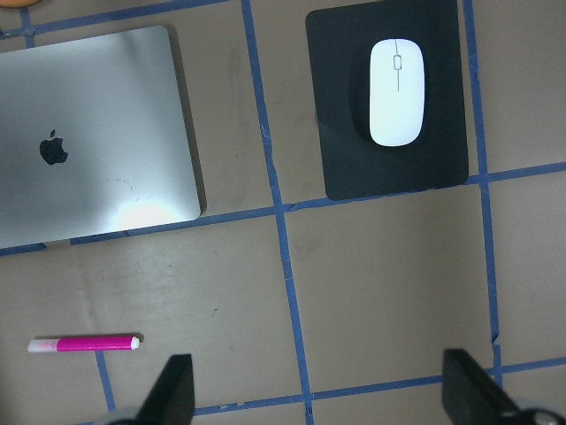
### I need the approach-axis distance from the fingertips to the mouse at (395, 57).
29.6 cm

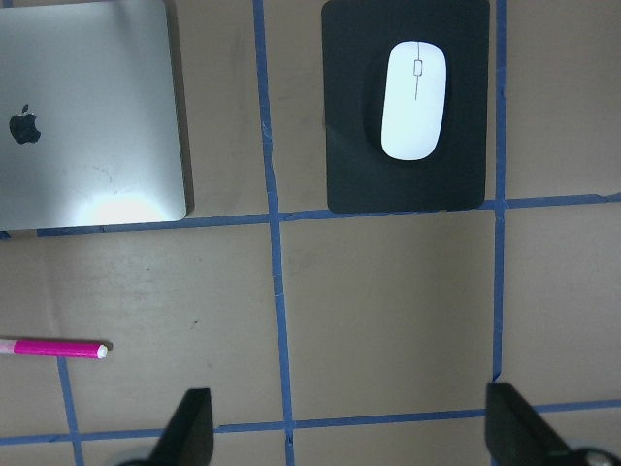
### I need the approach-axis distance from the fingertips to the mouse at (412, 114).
29.3 cm

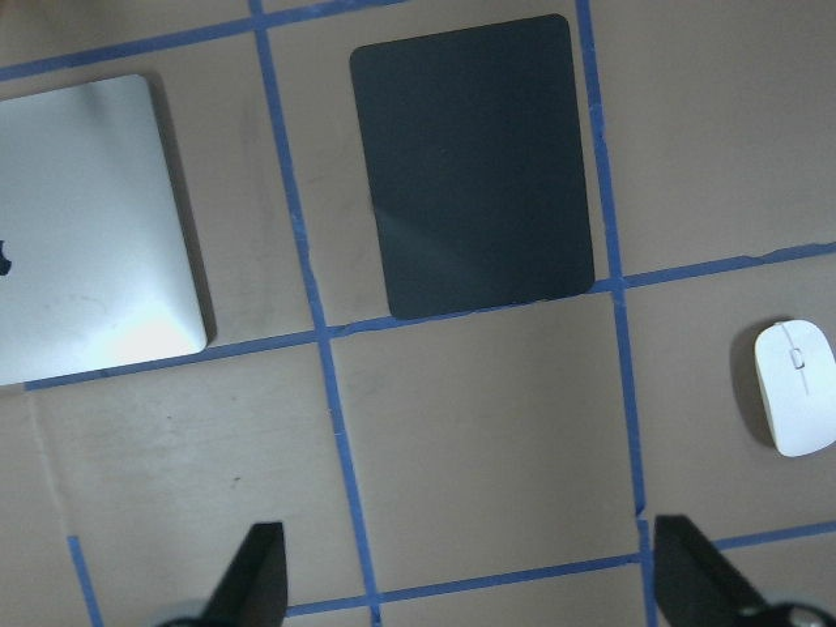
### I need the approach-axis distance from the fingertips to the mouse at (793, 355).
31.8 cm

